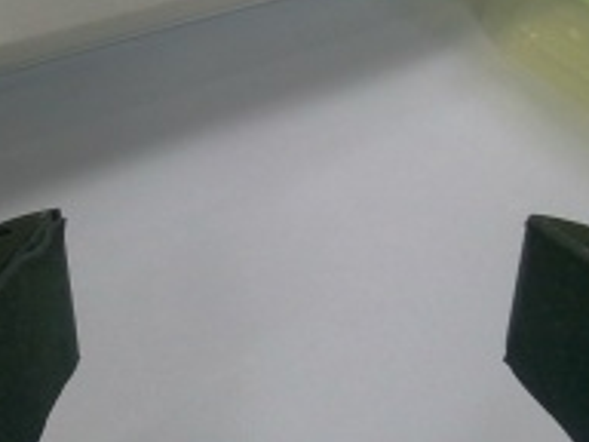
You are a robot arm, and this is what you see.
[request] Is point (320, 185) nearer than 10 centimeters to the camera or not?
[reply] No
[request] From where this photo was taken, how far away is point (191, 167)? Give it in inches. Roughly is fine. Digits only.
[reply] 9
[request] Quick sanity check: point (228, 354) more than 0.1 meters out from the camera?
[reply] Yes
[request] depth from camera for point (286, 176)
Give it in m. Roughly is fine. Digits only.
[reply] 0.23
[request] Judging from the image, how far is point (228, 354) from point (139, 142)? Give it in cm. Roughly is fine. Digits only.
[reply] 8
